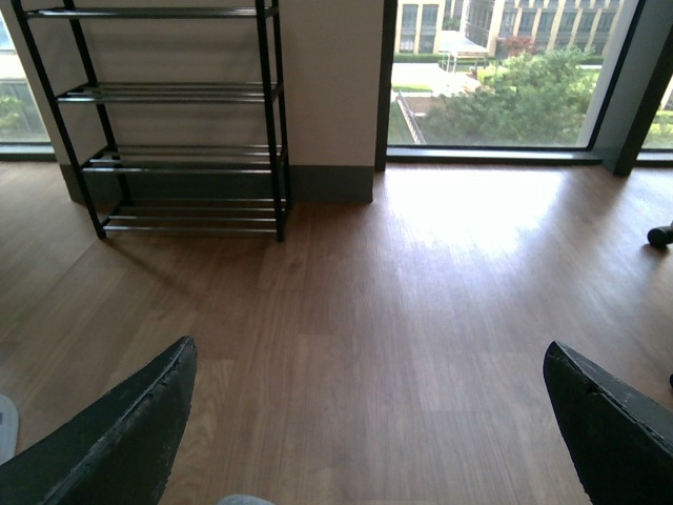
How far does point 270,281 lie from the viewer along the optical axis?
938 millimetres

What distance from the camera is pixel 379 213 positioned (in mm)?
1221

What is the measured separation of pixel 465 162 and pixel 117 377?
1329 millimetres

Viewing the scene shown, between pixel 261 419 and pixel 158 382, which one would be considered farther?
pixel 261 419

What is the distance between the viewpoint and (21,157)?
1.540 m

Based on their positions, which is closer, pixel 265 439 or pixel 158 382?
pixel 158 382

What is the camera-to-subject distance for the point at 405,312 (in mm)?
852

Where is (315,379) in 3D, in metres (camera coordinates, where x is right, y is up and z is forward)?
(-0.035, -0.206, 0.708)

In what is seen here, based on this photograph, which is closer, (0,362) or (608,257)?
(0,362)

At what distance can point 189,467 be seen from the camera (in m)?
0.578

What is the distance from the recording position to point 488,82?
146.3 cm

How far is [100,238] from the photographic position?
1.083m

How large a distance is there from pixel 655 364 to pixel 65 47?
1.447m

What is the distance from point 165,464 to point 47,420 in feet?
2.352

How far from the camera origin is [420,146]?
1.585m

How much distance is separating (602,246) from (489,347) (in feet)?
1.790

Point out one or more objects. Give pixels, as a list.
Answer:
- bright window (494, 75)

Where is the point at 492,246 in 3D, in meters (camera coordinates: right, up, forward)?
(0.399, 0.028, 1.071)
